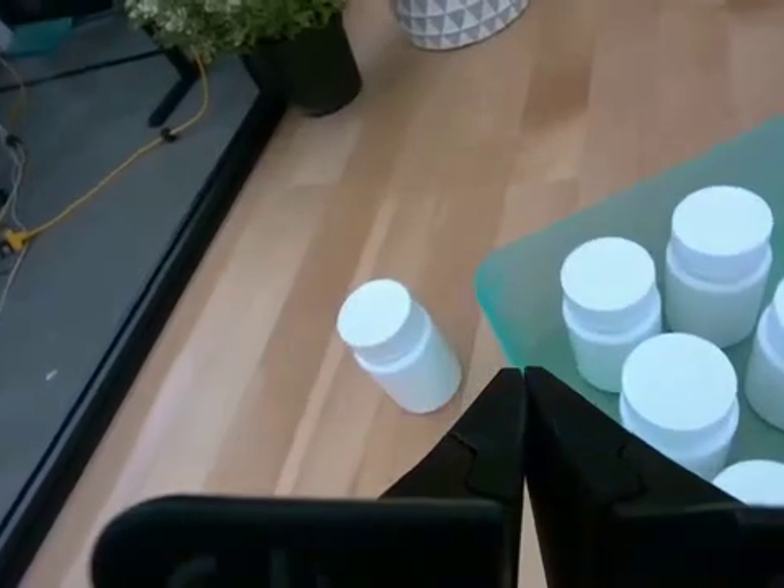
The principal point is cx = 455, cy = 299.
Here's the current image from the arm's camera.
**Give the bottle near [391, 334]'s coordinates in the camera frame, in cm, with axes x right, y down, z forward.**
(-2.7, 1.4, 22.2)

